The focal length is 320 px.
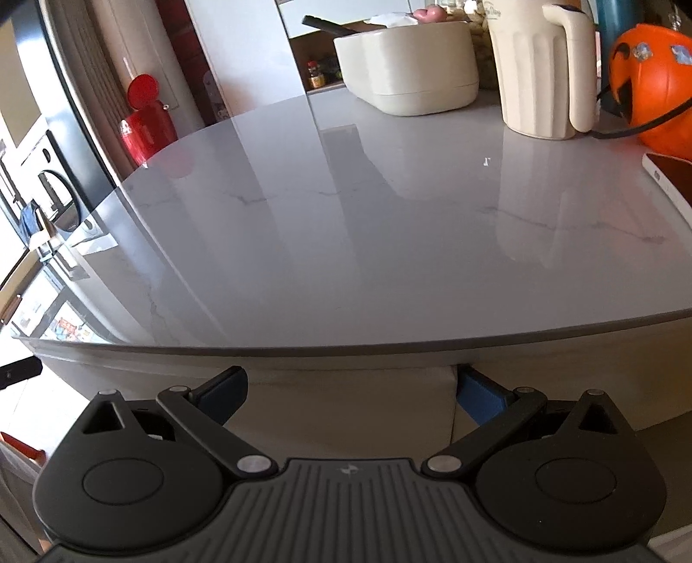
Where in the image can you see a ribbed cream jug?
[540, 69]

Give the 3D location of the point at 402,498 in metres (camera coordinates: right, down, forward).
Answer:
(0.009, 0.035, 0.046)

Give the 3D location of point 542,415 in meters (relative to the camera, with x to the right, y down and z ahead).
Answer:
(0.054, 0.034, 0.073)

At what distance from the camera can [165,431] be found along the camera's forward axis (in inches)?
2.78

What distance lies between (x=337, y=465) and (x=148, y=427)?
0.05 m

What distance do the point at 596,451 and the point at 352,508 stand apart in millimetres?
53

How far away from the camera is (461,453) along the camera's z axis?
5.7 centimetres

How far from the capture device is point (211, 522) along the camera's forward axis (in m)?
0.04

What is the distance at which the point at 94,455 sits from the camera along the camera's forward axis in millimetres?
44

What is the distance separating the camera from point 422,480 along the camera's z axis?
5.0 cm

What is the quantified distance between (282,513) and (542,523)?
4.2cm

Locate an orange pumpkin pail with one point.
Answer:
[653, 82]

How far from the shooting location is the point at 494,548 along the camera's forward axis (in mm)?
33

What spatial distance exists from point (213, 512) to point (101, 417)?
0.161 feet

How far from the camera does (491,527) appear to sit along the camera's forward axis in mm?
37

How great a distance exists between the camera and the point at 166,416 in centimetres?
6.9
